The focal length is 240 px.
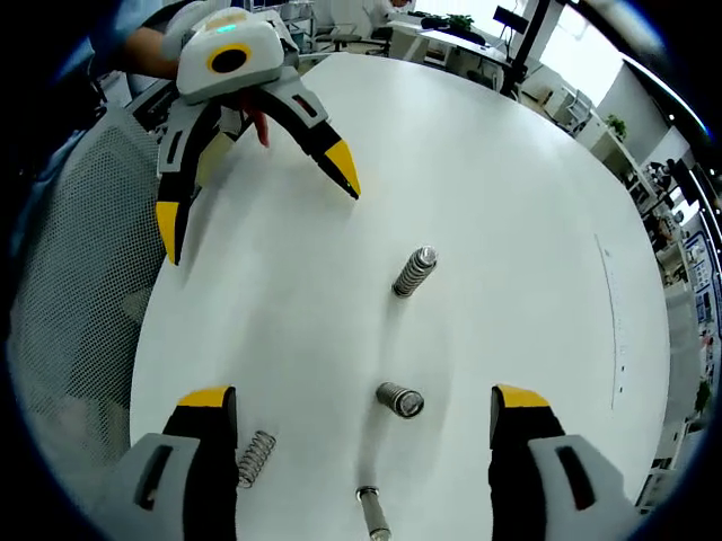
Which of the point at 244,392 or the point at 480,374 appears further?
the point at 480,374

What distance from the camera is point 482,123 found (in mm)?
319

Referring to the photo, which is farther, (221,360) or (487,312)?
(487,312)

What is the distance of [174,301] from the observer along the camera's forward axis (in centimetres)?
15.9

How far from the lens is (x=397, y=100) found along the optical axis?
307mm

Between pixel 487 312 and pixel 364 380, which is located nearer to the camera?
pixel 364 380

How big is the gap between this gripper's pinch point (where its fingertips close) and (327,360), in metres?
0.05

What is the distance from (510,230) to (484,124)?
0.804ft

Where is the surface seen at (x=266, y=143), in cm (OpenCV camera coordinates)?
(-11.0, -15.1, 21.7)

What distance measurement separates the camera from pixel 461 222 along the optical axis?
0.22 metres

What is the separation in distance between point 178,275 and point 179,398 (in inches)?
4.28

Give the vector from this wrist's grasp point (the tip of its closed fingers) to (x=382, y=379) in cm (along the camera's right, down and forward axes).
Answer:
(0.9, 1.0, 3.5)

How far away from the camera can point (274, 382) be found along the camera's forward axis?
0.15 metres

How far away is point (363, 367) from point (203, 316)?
13.5cm

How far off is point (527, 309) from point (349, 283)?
0.572 ft

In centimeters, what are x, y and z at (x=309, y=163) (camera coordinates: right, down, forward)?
(-6.0, -12.3, 22.8)

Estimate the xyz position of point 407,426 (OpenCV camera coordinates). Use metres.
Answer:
(0.031, 0.108, 0.148)

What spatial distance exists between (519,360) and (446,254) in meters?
0.12

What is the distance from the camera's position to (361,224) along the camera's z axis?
20.5cm

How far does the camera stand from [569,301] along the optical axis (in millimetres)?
204

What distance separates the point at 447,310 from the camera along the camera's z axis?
0.18m

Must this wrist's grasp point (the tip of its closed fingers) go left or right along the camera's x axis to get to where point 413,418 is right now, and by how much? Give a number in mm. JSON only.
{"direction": "right", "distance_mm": 31}

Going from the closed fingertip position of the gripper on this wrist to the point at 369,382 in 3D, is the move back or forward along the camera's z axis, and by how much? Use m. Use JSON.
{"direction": "forward", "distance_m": 0.033}

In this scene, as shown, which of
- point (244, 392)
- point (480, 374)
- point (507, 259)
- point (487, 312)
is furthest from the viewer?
point (507, 259)

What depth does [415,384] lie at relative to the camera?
0.528 feet

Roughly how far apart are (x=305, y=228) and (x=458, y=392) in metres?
0.19

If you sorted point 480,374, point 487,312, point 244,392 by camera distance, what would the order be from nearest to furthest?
1. point 244,392
2. point 480,374
3. point 487,312
